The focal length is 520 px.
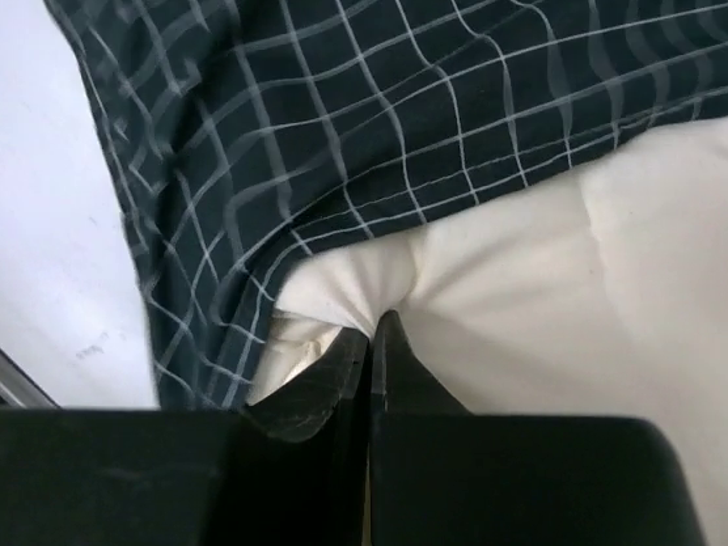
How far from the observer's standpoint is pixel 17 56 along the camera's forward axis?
0.409 m

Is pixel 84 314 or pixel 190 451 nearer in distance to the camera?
pixel 190 451

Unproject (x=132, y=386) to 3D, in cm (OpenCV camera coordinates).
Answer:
(-18.0, 8.8, 41.4)

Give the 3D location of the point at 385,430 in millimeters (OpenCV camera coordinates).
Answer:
(1, 11, 35)

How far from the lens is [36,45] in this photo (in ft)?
1.314

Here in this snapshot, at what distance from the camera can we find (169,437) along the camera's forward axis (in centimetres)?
3.4

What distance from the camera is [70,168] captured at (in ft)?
1.327

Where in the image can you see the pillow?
(580, 297)

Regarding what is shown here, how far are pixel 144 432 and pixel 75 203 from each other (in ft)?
1.418

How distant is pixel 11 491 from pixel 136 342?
1.327ft

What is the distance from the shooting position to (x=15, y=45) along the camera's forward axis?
40.8cm

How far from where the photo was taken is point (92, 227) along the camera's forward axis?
0.405 m

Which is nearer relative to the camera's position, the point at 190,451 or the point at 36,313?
the point at 190,451

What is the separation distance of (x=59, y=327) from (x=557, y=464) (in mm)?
481

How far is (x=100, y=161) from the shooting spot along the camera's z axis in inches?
15.47

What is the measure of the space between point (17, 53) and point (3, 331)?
232 millimetres

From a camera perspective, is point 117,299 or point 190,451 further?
point 117,299

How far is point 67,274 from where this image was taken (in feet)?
1.384
